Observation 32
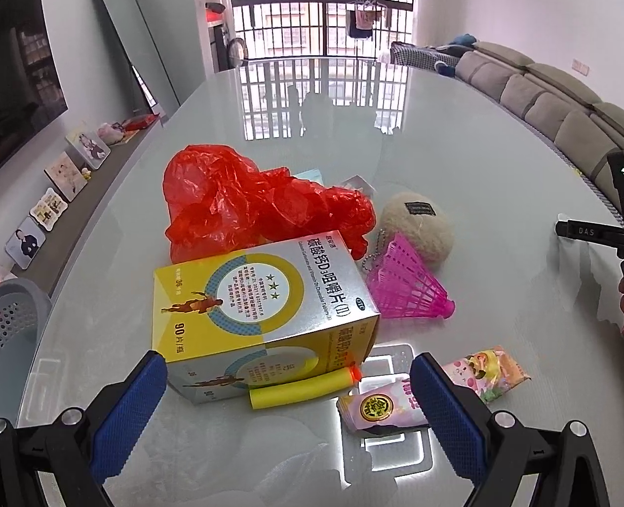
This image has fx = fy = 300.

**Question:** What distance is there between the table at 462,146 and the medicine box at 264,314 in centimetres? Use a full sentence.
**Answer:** The vector from the table at 462,146 to the medicine box at 264,314 has a length of 45.8 centimetres.

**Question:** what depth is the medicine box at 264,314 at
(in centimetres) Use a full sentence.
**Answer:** The z-distance from the camera to the medicine box at 264,314 is 14.5 centimetres.

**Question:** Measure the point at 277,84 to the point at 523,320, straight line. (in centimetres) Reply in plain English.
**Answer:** Straight-line distance, the point at 277,84 to the point at 523,320: 70.3 centimetres.

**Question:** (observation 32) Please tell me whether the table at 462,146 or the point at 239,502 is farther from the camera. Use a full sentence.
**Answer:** Measured from the camera, the farther of the table at 462,146 and the point at 239,502 is the table at 462,146.

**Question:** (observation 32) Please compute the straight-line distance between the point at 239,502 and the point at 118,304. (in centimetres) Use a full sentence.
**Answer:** From the point at 239,502 to the point at 118,304 it is 18.7 centimetres.

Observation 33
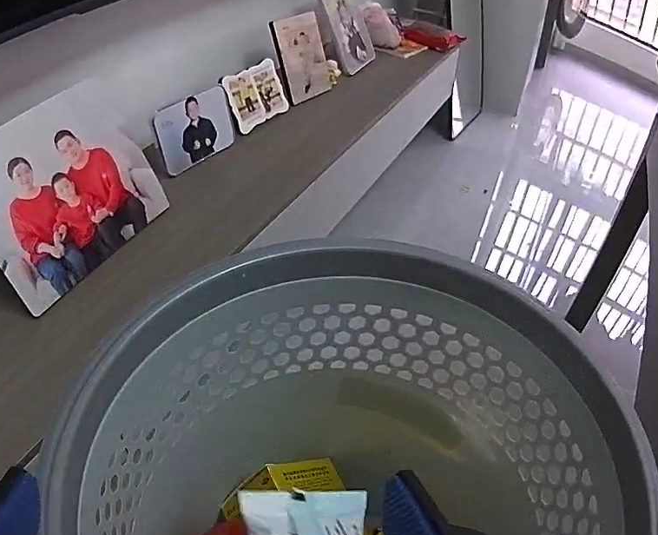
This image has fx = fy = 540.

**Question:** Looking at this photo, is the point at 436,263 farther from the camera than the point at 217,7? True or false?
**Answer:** False.

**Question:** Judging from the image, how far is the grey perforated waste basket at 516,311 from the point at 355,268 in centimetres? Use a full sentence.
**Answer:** distance from the grey perforated waste basket at 516,311 to the point at 355,268 is roughly 8.8 centimetres

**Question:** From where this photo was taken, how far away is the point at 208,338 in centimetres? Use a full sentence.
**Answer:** The distance between the lens and the point at 208,338 is 26.2 centimetres.

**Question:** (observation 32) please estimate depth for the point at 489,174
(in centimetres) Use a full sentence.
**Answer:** In camera coordinates, the point at 489,174 has a depth of 38.5 centimetres.

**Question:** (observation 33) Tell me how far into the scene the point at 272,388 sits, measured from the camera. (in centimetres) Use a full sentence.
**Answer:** As far as I can tell, the point at 272,388 is 31.4 centimetres from the camera.

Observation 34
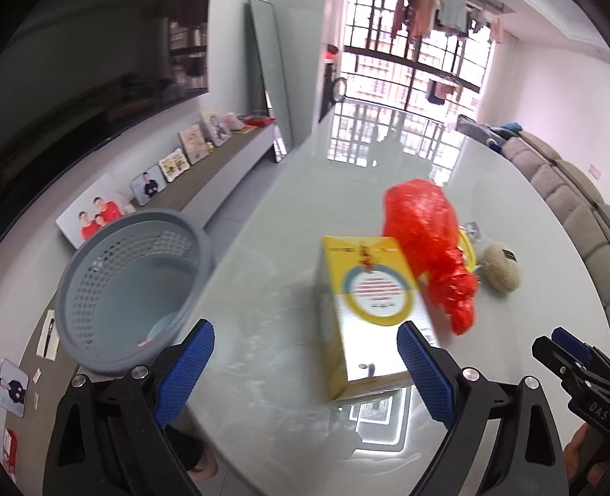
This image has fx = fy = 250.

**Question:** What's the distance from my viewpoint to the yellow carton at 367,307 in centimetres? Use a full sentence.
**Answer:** From the viewpoint of this photo, the yellow carton at 367,307 is 14.5 centimetres away.

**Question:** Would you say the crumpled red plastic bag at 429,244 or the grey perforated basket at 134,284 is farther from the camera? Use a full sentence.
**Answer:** Between the crumpled red plastic bag at 429,244 and the grey perforated basket at 134,284, the greater distance from the camera belongs to the grey perforated basket.

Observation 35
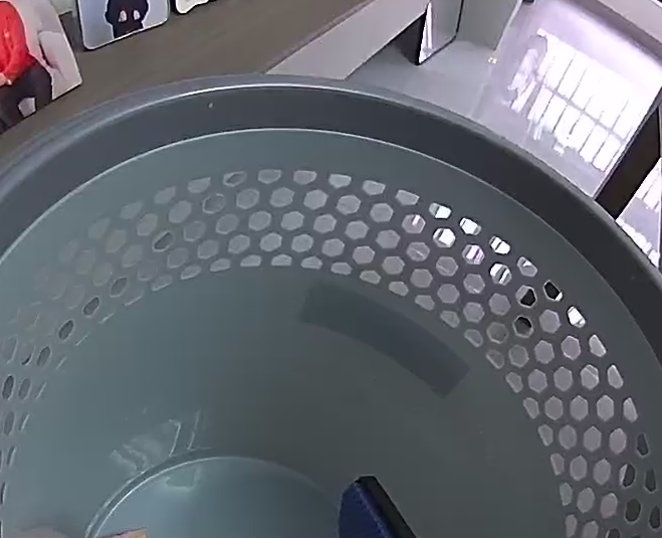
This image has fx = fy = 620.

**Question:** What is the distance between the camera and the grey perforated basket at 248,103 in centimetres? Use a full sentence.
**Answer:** From the lens, the grey perforated basket at 248,103 is about 20.9 centimetres away.

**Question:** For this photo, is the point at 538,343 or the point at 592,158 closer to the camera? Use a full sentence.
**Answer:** In this photo, of the point at 538,343 and the point at 592,158, the one closer to the camera is the point at 538,343.

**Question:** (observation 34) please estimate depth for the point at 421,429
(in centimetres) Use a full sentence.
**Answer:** Seen from the camera, the point at 421,429 lies at a depth of 14.3 centimetres.

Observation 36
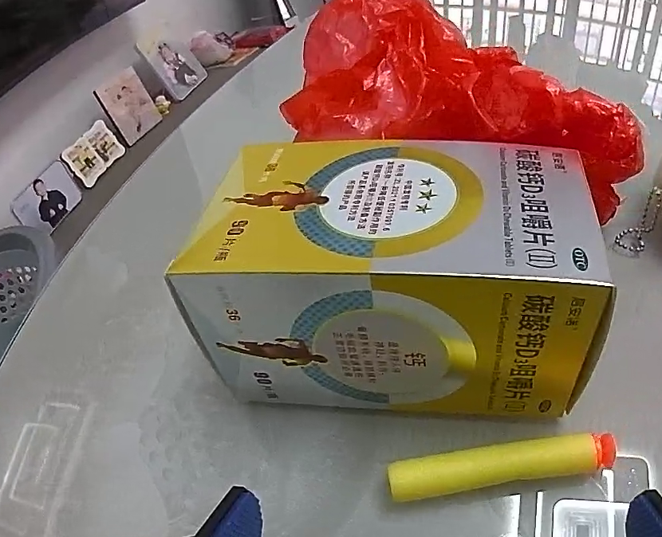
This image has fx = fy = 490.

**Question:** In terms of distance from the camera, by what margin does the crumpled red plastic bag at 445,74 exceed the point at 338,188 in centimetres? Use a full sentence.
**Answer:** Seen from the camera, the crumpled red plastic bag at 445,74 lies further off than the point at 338,188 by about 2.5 centimetres.

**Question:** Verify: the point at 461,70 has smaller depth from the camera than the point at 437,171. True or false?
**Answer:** False.

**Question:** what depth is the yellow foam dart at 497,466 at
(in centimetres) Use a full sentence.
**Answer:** The z-distance from the camera to the yellow foam dart at 497,466 is 12.9 centimetres.

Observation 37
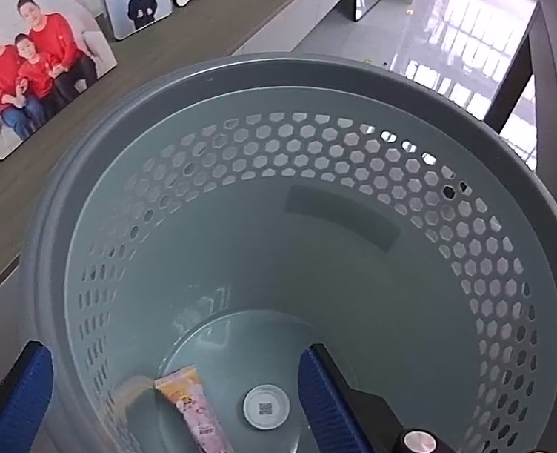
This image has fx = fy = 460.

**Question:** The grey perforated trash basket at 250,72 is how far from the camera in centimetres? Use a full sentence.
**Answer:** From where the picture was taken, the grey perforated trash basket at 250,72 is about 24.2 centimetres away.

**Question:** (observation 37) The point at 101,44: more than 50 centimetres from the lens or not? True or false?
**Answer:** True.

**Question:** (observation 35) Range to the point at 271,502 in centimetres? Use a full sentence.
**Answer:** The z-distance from the camera to the point at 271,502 is 34.6 centimetres.

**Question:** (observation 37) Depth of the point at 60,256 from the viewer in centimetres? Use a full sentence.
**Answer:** Looking through the camera, the point at 60,256 is about 15.9 centimetres away.

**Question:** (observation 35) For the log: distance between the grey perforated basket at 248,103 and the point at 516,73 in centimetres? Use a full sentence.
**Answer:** The grey perforated basket at 248,103 and the point at 516,73 are 222.4 centimetres apart.

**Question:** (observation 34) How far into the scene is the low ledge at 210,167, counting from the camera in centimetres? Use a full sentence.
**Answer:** As far as I can tell, the low ledge at 210,167 is 113.2 centimetres from the camera.

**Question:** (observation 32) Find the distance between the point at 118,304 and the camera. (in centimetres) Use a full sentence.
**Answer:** Seen from the camera, the point at 118,304 lies at a depth of 22.0 centimetres.

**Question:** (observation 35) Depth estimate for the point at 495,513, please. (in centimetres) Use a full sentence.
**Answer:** Relative to the camera, the point at 495,513 sits at a depth of 26.9 centimetres.

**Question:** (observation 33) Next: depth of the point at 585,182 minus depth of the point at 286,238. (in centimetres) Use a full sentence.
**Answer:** Depth-wise, the point at 585,182 exceeds the point at 286,238 by 100.6 centimetres.

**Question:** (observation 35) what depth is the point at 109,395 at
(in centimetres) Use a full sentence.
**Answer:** The point at 109,395 appears at a camera distance of 25.6 centimetres.

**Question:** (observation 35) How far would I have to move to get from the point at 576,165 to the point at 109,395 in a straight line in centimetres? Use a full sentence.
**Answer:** The point at 576,165 and the point at 109,395 sit about 190.6 centimetres from each other.

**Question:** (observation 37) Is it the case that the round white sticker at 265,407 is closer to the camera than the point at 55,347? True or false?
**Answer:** False.

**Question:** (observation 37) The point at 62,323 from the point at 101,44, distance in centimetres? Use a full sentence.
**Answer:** Going straight from the point at 62,323 to the point at 101,44 covers 70.9 centimetres.

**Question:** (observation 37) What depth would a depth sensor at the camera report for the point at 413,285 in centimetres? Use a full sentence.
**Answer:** From where the picture was taken, the point at 413,285 is about 32.2 centimetres away.

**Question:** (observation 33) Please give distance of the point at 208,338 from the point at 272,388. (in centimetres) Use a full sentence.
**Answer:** The vector from the point at 208,338 to the point at 272,388 has a length of 7.0 centimetres.

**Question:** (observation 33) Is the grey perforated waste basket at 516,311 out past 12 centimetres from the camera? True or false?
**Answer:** True.

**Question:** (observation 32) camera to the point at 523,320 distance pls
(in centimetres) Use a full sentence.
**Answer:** The z-distance from the camera to the point at 523,320 is 21.5 centimetres.

